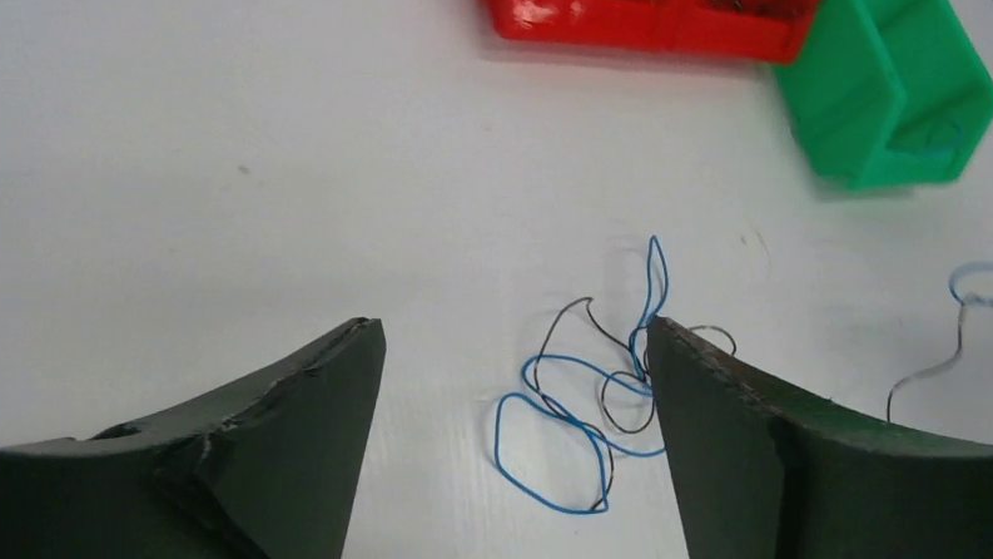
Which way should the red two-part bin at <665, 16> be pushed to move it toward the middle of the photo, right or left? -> left
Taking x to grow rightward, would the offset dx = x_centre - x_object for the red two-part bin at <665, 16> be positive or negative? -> negative
